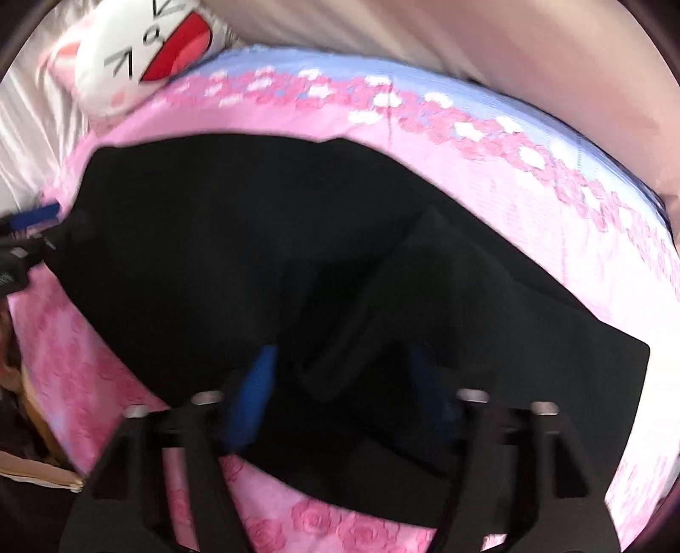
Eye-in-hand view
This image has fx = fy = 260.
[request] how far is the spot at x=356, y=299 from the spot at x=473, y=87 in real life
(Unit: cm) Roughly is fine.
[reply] 36 centimetres
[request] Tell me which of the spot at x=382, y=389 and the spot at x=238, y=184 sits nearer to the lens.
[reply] the spot at x=382, y=389
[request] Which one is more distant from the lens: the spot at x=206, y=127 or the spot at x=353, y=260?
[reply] the spot at x=206, y=127
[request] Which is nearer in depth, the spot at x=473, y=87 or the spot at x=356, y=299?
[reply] the spot at x=356, y=299
